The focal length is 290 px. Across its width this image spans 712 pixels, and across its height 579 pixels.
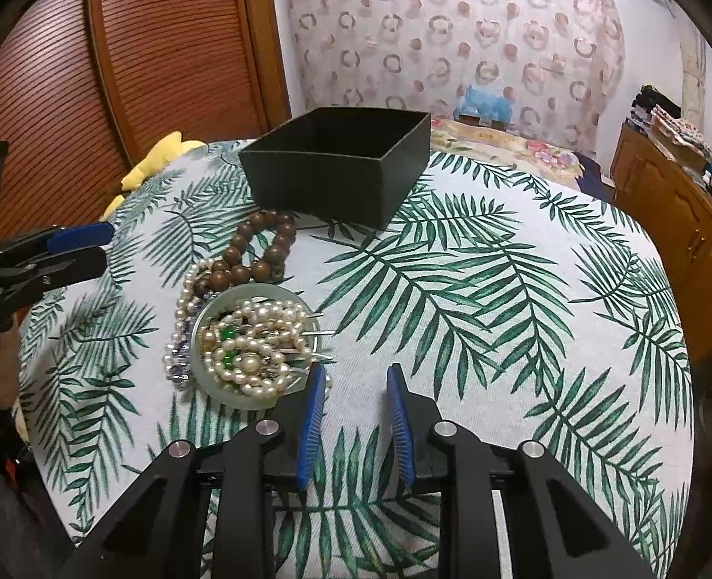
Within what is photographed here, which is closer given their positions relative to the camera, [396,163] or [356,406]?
[356,406]

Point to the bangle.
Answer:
(253, 346)

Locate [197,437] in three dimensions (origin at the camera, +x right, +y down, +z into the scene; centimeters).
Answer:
(-8.2, 7.5, 12.1)

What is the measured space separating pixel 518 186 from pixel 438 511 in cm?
27.8

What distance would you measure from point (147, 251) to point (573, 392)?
352 mm

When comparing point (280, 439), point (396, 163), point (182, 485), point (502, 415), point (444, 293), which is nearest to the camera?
point (182, 485)

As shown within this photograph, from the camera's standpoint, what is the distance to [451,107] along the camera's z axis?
1.634 meters

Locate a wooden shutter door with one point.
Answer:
(145,76)

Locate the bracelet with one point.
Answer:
[258, 251]

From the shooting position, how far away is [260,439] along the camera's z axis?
0.070 m

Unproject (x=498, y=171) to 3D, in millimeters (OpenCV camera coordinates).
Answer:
(150, -126, 264)

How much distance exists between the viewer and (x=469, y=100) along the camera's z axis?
1521 mm

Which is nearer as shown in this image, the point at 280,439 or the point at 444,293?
the point at 280,439

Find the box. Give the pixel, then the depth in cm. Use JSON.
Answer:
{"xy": [339, 170], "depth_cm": 18.3}

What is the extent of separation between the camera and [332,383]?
5.41 inches

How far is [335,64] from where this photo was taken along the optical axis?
1.677 meters

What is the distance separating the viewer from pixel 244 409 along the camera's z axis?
4.82 inches

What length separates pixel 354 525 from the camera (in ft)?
0.302

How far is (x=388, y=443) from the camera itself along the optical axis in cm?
11.6

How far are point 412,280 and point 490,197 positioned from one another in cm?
12.7

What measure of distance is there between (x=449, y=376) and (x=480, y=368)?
1.7 centimetres
